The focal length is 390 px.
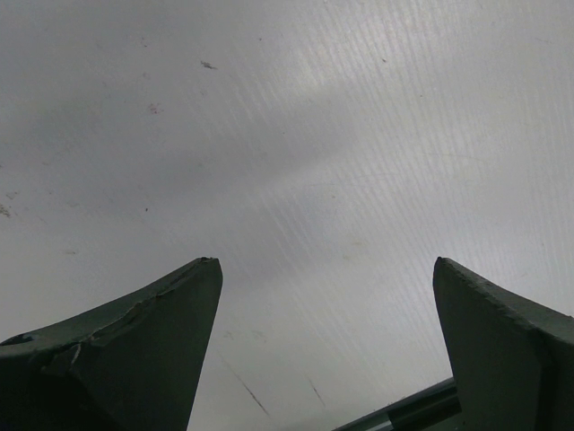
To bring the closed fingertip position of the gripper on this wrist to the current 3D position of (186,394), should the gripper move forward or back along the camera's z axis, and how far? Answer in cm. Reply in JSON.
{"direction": "back", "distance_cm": 2.8}

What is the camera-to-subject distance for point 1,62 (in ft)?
0.636

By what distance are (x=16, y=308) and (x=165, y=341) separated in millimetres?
193

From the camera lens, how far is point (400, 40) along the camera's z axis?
0.193 meters

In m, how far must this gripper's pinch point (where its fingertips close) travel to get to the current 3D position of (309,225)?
0.085

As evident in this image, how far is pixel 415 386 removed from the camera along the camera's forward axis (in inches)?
11.37

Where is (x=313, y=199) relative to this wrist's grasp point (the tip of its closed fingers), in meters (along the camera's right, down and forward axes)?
(0.001, -0.029, 0.077)

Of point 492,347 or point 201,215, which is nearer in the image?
point 492,347

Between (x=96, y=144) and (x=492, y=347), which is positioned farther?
(x=96, y=144)

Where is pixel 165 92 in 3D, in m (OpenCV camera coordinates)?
(-0.060, -0.061, 0.200)

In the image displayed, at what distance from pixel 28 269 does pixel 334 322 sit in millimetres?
185

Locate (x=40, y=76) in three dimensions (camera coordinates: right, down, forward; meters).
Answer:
(-0.116, -0.065, 0.196)

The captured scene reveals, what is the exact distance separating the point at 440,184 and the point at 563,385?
0.176 metres

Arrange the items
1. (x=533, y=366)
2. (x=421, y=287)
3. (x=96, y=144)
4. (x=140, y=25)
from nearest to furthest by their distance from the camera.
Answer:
(x=533, y=366), (x=140, y=25), (x=96, y=144), (x=421, y=287)

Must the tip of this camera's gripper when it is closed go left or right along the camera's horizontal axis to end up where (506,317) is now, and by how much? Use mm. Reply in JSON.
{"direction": "right", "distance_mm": 35}

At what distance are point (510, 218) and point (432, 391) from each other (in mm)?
150

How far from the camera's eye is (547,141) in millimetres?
216

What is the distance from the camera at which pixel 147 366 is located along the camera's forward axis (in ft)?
0.312

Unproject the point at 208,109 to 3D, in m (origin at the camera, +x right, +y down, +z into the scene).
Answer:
(-0.039, -0.054, 0.204)

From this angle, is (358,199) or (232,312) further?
(232,312)

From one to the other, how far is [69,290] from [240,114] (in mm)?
147

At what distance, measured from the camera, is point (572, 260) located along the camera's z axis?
25.0 cm

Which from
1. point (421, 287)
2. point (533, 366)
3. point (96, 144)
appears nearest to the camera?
point (533, 366)

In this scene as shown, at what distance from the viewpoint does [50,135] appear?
0.680 feet

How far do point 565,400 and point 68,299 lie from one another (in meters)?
0.257

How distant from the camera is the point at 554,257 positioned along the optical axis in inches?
9.75

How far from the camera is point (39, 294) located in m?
0.244
